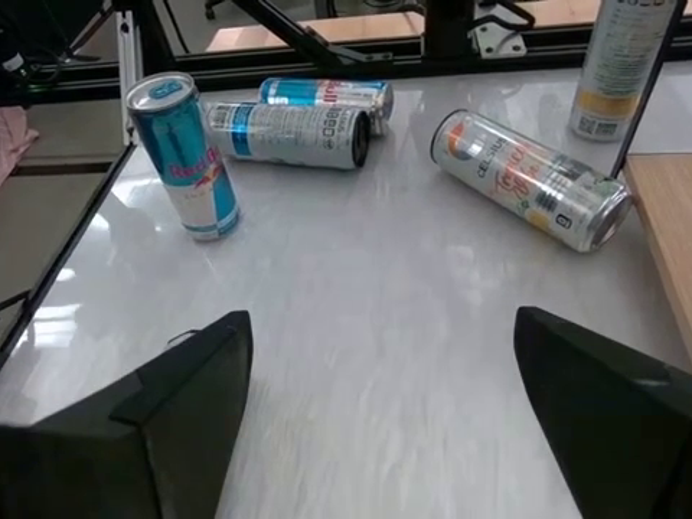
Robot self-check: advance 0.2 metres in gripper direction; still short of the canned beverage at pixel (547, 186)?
Yes
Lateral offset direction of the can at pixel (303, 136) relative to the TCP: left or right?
Pretty sure it's left.
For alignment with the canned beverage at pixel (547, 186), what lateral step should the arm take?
Probably 143 millimetres to the right.
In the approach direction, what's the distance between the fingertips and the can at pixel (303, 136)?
Roughly 345 millimetres ahead of the tips.
